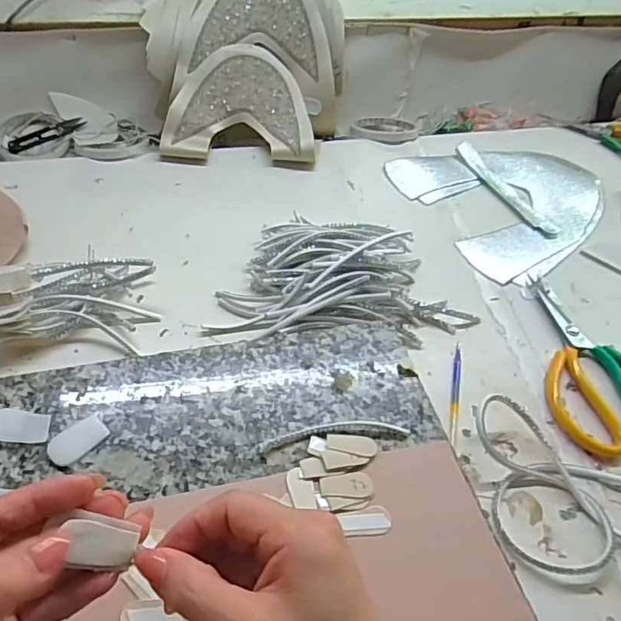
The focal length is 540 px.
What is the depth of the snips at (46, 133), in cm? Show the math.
Edges: (7, 149), (84, 120)
True span ≈ 10.4 cm
Span in pixels = sqrt((84 - 7)^2 + (149 - 120)^2) = 82 px
Distance = focal length * true span / span in pixels = 540 * 10.4 / 82 = 68.5 cm
